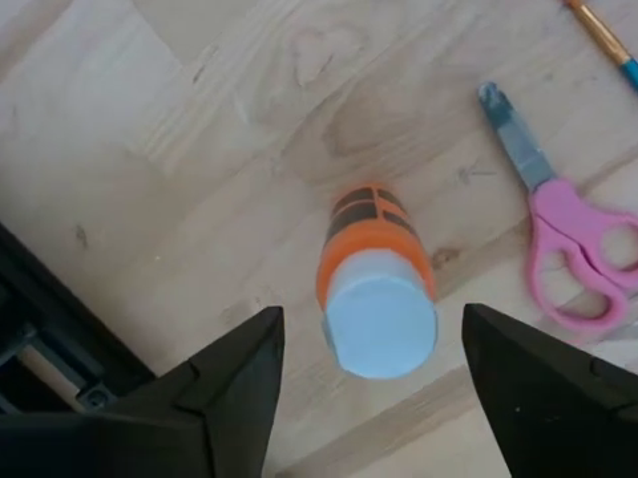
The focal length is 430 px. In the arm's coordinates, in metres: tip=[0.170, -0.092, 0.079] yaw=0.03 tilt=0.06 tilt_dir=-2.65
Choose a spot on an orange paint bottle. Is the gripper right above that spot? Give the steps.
Orange paint bottle: at (375, 287)
Spot straight below the gripper: (370, 318)
Offset right in the image ≈ 0.001 m
Offset up in the image ≈ 0.011 m
Image right, in the arm's axes = (cos(yaw), sin(yaw)) = (cos(0.03), sin(0.03)) = (1.000, 0.030)
Image up, in the arm's axes = (-sin(yaw), cos(yaw)) = (-0.030, 1.000)
Move = offset right × image right + offset up × image up = 0.001 × (1.000, 0.030) + 0.011 × (-0.030, 1.000) = (0.001, 0.011) m
Target = tip + move = (0.170, -0.092) + (0.001, 0.011) = (0.171, -0.081) m
Length of the move = √(0.001² + 0.011²) = 0.011 m
Lined up (within 0.02 m)? 0.011 < 0.02, so yes
